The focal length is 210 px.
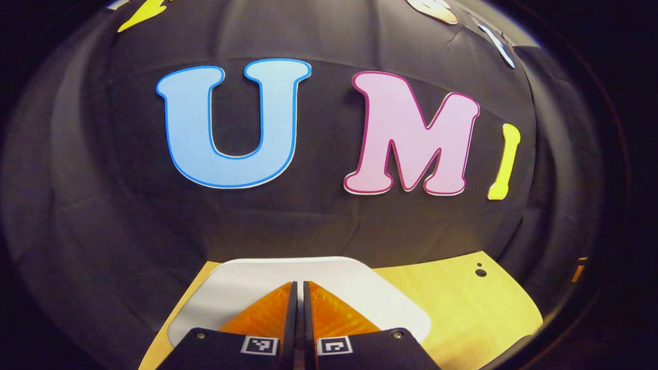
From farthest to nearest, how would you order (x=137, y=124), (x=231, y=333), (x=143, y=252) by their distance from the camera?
(x=143, y=252), (x=137, y=124), (x=231, y=333)

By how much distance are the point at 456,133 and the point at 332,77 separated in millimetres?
334

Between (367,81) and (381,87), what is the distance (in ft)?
0.107

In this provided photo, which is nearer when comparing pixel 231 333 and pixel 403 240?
pixel 231 333

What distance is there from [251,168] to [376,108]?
11.76 inches

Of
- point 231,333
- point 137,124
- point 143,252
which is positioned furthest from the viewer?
point 143,252

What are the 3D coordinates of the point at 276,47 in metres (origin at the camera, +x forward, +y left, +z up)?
(0.313, 0.091, 0.321)

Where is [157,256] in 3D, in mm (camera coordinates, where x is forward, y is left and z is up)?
(437, 543, -261)

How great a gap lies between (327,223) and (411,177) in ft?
0.780

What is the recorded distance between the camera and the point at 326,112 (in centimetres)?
38.0

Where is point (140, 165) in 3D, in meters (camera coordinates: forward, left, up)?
(0.338, 0.464, 0.065)

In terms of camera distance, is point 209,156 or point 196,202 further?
point 196,202

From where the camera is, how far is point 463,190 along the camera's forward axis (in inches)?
19.35

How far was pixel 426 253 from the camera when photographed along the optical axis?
59.1cm

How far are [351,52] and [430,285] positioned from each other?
2.468 feet

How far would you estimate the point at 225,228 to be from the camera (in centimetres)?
45.5

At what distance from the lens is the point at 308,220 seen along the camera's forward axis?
0.474 m

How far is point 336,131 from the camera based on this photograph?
0.396m

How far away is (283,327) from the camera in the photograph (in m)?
0.077

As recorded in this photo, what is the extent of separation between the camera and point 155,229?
16.21 inches

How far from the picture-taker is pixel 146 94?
27.4cm

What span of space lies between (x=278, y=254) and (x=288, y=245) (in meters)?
0.049

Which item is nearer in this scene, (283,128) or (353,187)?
(283,128)
